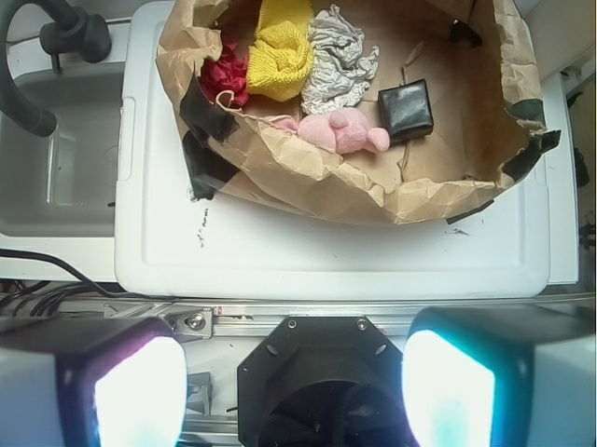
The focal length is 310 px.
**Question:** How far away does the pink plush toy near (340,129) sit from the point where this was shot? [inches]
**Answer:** I'd estimate 9.9 inches.

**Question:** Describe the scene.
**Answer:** An open brown paper bag with black tape on it sits on a white surface, holding a pink plush toy, a small black box-like object and red, yellow and whitish crumpled items. A grey sink with a dark faucet is on the left. Parts of the gripper, with two bright glowing areas, show at the bottom.

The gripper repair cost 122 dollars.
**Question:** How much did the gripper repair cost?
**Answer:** The gripper repair cost 122 dollars.

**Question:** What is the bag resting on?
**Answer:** A white plastic surface

